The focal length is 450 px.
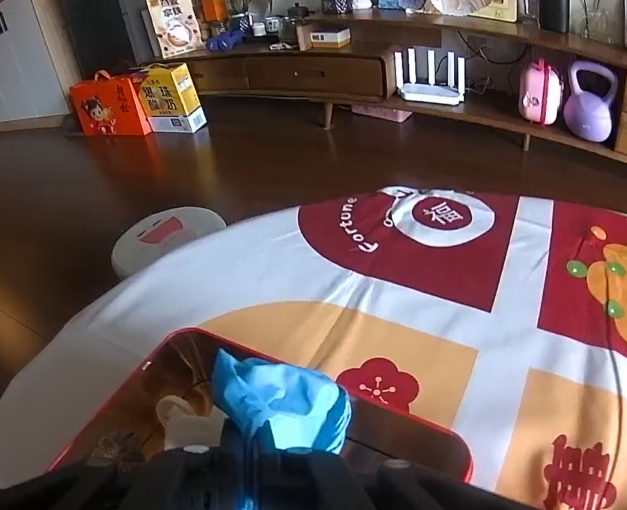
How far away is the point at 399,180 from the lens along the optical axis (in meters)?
1.488

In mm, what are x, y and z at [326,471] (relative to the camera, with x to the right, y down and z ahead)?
(4, 43, 83)

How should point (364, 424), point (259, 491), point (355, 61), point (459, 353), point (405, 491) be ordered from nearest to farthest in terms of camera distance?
point (405, 491), point (259, 491), point (364, 424), point (459, 353), point (355, 61)

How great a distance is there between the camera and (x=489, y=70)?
162.3cm

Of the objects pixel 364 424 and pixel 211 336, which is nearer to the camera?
pixel 364 424

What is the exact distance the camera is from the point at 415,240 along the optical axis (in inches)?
16.10

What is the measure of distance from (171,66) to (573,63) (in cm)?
159.5

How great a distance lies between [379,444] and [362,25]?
169.4 cm

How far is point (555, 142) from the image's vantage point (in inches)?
62.86

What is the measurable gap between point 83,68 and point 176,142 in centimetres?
86.5

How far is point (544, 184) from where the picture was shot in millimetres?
1411

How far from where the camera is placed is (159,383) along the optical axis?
9.91 inches

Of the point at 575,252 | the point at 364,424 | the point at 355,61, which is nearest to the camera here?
the point at 364,424

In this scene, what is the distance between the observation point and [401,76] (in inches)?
63.94

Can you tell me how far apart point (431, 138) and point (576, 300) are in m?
1.472

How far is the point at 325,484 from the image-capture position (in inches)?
3.04

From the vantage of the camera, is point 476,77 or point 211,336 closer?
point 211,336

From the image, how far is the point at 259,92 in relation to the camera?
5.997ft

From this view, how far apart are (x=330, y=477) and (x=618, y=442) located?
10.41 inches

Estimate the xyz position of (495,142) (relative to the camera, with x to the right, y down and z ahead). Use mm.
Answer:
(719, -457, 1649)

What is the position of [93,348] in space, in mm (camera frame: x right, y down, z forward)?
(-181, 74, 336)

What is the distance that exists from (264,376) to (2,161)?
2966 mm

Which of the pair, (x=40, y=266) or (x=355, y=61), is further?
(x=355, y=61)
